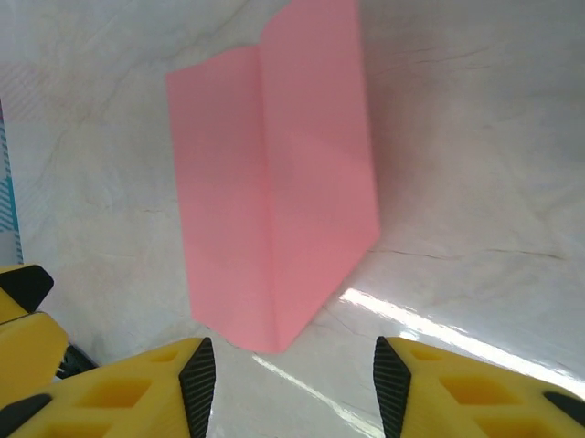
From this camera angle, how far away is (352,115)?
181 mm

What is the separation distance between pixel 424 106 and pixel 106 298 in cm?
38.0

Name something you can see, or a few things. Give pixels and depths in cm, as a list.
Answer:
- sheet (274, 201): 22.2 cm

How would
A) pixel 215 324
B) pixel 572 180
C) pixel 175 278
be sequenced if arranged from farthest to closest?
pixel 175 278 > pixel 215 324 > pixel 572 180

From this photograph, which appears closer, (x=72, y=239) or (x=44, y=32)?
(x=44, y=32)

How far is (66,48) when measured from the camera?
34.6 centimetres

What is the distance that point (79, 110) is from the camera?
13.90 inches

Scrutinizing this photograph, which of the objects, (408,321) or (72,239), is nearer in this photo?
(408,321)

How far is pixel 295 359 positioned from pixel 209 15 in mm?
230

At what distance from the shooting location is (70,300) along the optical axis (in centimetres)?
46.3

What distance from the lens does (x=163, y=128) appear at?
27.7cm

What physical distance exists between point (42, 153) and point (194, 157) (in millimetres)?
288

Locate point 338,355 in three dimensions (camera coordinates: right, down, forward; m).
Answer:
(0.030, 0.081, 0.214)

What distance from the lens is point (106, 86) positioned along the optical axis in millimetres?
315

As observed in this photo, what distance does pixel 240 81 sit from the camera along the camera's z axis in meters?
0.221

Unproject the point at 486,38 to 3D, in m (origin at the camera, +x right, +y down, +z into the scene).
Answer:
(0.078, -0.072, 0.140)

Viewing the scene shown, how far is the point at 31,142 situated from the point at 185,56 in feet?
1.048

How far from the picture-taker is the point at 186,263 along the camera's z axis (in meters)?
0.290
